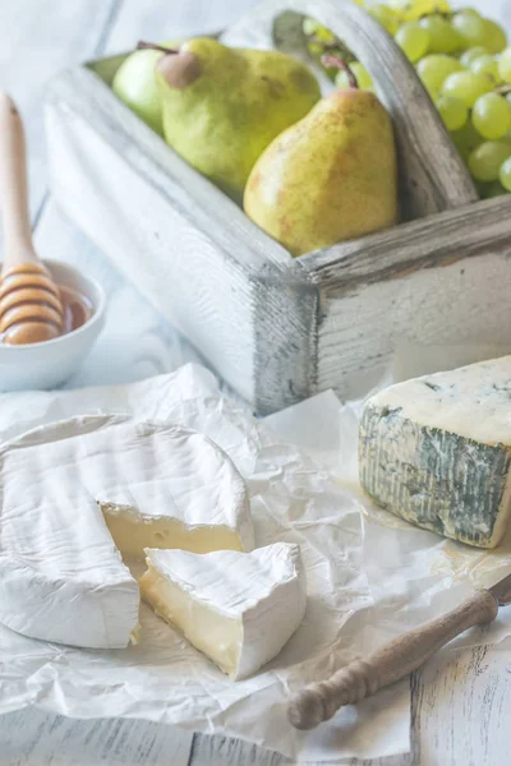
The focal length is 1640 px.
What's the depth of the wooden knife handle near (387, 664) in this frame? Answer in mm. Around 642 mm.
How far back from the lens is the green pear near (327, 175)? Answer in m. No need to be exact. It's roughly 0.78 m from the lens.
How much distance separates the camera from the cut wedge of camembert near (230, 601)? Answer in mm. Estimated at 651 mm.
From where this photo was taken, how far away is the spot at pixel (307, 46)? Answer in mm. Estimated at 963 mm.
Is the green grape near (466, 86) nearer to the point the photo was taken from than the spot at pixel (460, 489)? Nope
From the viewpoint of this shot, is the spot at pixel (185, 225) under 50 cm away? Nope
